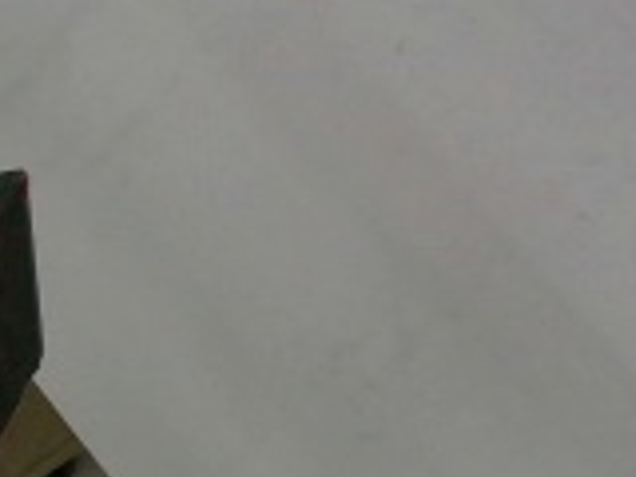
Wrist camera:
- Judging from the image, how far is point column 232, row 61 from point column 339, row 216, in cm? No need to be exact. Leave out the unit.
= 5
- How much distance separates the camera from point column 232, row 61, in cm? No need to be exact. Leave out the unit.
= 23
- Guess how far point column 622, row 117 is from the lens. Measure in cm. No need to be exact. Leave out the unit.
= 22
- Quick one: depth of point column 292, row 77, in cm? No need to be exact. Leave out the unit.
= 23
